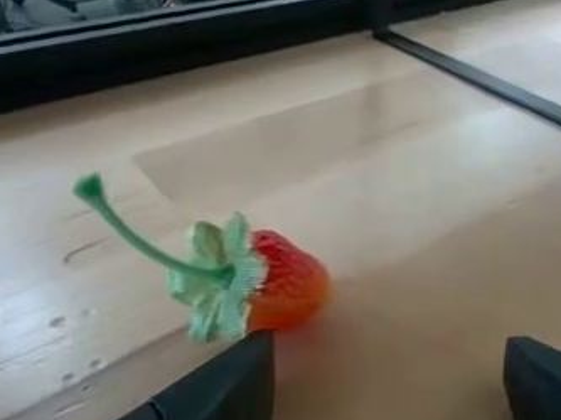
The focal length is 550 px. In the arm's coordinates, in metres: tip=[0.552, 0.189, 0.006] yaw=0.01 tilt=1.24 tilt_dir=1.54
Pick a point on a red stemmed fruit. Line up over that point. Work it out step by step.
Red stemmed fruit: at (282, 284)
Going straight down, the gripper lands at: (384, 392)
Offset right in the image ~ -0.024 m
Offset up in the image ~ 0.017 m
Image right, in the arm's axes = (cos(yaw), sin(yaw)) = (cos(0.01), sin(0.01)) = (1.000, 0.010)
Image up, in the arm's axes = (-sin(yaw), cos(yaw)) = (-0.010, 1.000)
Move = offset right * image right + offset up * image up = -0.024 * (1.000, 0.010) + 0.017 * (-0.010, 1.000) = (-0.024, 0.017) m
New position = tip + move = (0.552, 0.189) + (-0.024, 0.017) = (0.528, 0.206) m
Length of the move = sqrt((-0.024)**2 + 0.017**2) = 0.029 m
Lined up before the move (within 0.02 m)? 0.029 >= 0.02, so no
